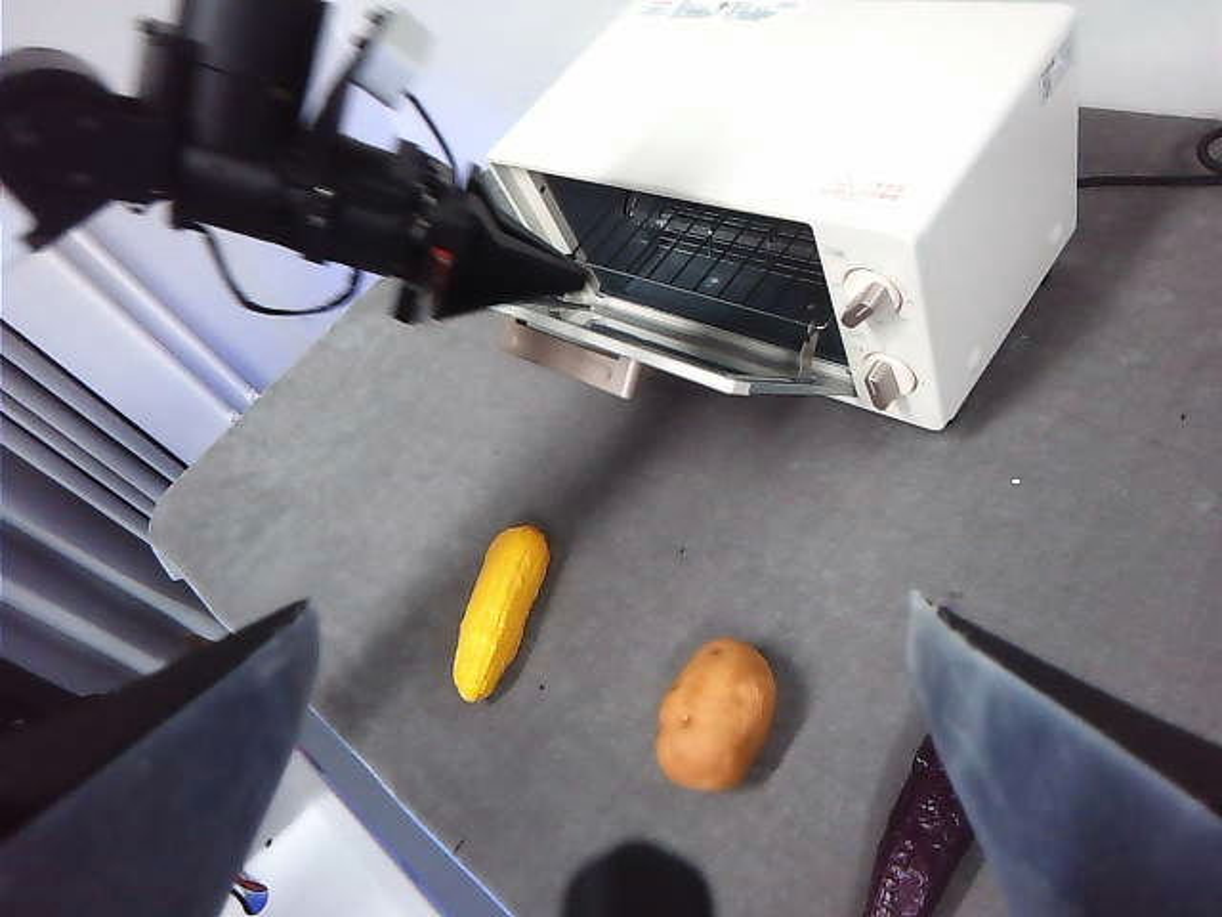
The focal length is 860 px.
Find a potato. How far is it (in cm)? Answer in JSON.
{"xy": [720, 713], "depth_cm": 49.3}
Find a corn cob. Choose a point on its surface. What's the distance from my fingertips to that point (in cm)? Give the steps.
Where the fingertips would meet: pixel (625, 622), depth ≈ 13.4 cm
Corn cob: pixel (501, 608), depth ≈ 61.0 cm
Forward = object depth − fingertip depth = 61.0 − 13.4 = 47.6 cm
Right of the fingertips ≈ -8.9 cm
Down from the fingertips ≈ 8.2 cm
Straight-line distance = √(forward² + right² + down²) = √(47.6² + (-8.9)² + 8.2²) = 49.1 cm
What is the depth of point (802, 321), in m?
0.655
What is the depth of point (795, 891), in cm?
47.5
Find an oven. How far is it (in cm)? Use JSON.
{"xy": [821, 172], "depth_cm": 49.4}
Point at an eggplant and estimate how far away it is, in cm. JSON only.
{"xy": [927, 841], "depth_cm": 43.9}
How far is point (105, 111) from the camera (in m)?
0.377
